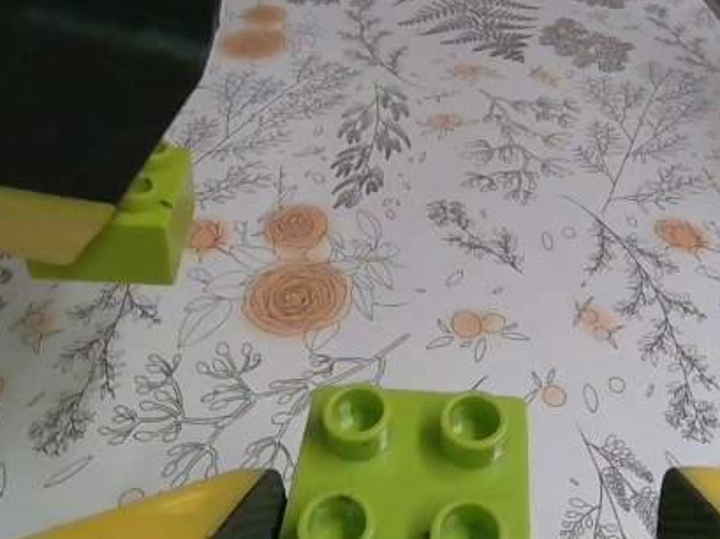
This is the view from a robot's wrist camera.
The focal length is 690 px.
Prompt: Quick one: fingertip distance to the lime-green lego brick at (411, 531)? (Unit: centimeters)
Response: 1.2

